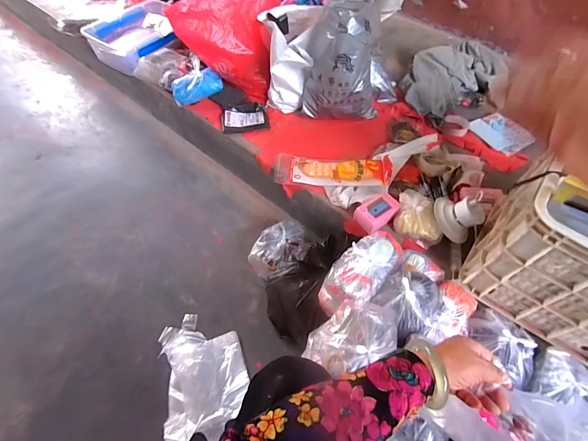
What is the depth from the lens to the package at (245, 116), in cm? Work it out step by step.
Opposite edges: (221, 121), (266, 114)
Physical size across the line of sight ≈ 15.1 cm
Size in the image = √((266 − 221)² + (121 − 114)²) = 46 px
Focal length ≈ 330 px
Depth = focal length × physical size ÷ size in the image = 330 × 15.1 ÷ 46 = 108.3 cm
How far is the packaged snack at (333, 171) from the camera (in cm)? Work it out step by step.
Opposite edges: (274, 168), (392, 172)
Physical size across the line of sight ≈ 34.6 cm
Size in the image = √((392 − 274)² + (172 − 168)²) = 118 px
Depth = focal length × physical size ÷ size in the image = 330 × 34.6 ÷ 118 = 96.8 cm
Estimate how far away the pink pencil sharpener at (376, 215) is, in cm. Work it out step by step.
Opposite edges: (360, 226), (391, 196)
Physical size across the line of sight ≈ 11.4 cm
Size in the image = √((391 − 360)² + (226 − 196)²) = 43 px
Depth = focal length × physical size ÷ size in the image = 330 × 11.4 ÷ 43 = 87.5 cm
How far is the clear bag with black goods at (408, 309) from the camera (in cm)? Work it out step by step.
Opposite edges: (389, 276), (426, 337)
Physical size across the line of sight ≈ 14.9 cm
Size in the image = √((426 − 389)² + (337 − 276)²) = 71 px
Depth = focal length × physical size ÷ size in the image = 330 × 14.9 ÷ 71 = 69.3 cm
